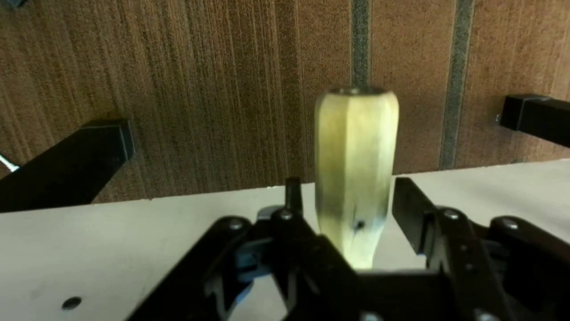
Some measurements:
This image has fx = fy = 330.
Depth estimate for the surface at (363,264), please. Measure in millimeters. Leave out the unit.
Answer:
152
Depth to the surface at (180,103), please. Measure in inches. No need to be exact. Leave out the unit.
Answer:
37
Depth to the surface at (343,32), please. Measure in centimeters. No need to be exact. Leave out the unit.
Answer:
93
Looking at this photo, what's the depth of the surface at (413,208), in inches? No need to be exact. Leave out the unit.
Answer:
6
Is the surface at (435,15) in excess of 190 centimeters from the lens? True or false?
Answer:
False
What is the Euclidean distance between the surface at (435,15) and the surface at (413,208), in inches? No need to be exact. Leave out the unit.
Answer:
39
